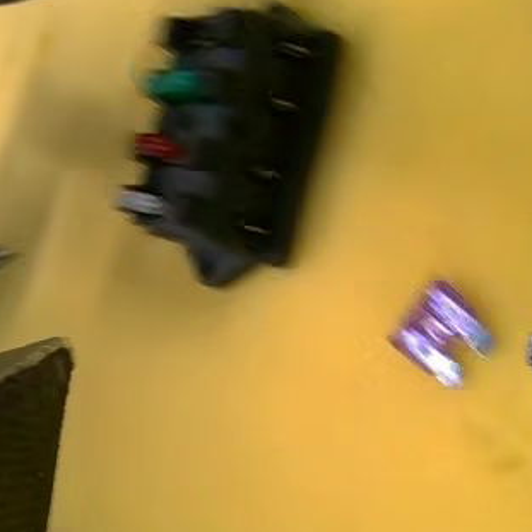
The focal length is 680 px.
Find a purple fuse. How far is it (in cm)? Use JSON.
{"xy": [440, 320], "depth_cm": 14.6}
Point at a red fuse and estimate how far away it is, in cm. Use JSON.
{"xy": [151, 146], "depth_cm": 17.9}
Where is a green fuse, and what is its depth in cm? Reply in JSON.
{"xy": [182, 84], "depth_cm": 17.6}
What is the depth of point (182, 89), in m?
0.177
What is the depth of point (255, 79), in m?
0.175
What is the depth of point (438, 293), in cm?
14.8
